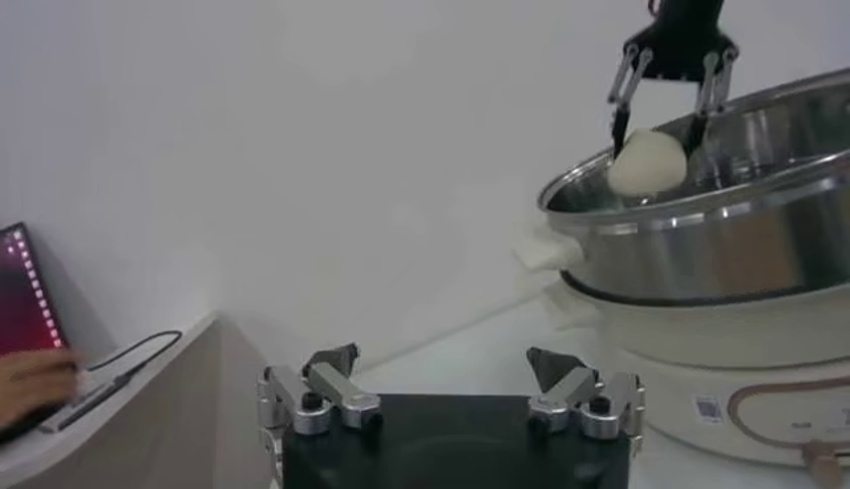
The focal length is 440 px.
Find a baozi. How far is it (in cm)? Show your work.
Location: (647, 161)
Endpoints: (647, 129), (647, 195)
Apparent size = 195 - 129 = 66 px
Real size ≈ 6.2 cm
Distance = focal length · real size / apparent size = 440 · 6.2 / 66 = 41.3 cm
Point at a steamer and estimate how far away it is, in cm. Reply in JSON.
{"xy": [717, 239], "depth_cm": 27.5}
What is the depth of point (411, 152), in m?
0.676
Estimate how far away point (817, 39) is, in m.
0.654
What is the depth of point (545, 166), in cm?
68.9
